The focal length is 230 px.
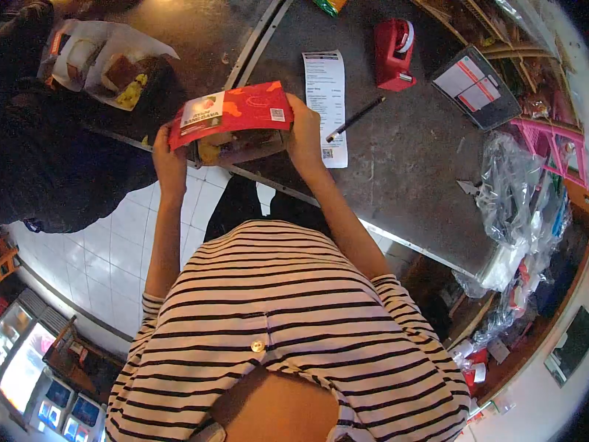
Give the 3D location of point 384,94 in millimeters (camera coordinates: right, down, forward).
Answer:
(198, -271, 408)

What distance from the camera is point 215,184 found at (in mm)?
1185

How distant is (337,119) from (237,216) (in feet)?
1.214

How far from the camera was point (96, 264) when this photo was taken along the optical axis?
4.253ft

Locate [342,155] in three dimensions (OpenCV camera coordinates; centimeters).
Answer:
(9.9, -13.3, 44.5)

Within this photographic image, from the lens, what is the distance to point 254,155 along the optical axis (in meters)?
0.394

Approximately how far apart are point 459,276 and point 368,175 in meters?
0.781

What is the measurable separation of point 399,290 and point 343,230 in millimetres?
122

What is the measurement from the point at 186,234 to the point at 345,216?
122.9cm

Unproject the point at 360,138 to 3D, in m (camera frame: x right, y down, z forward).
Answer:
(0.140, -0.170, 0.438)

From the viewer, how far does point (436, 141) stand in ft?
1.519

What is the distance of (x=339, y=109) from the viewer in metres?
0.409

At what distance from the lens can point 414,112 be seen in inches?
16.92

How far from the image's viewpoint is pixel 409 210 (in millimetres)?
517

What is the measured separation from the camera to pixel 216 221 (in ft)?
1.802

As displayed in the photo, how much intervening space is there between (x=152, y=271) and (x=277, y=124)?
278 millimetres

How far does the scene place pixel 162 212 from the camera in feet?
0.920

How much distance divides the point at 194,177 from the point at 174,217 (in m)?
0.987
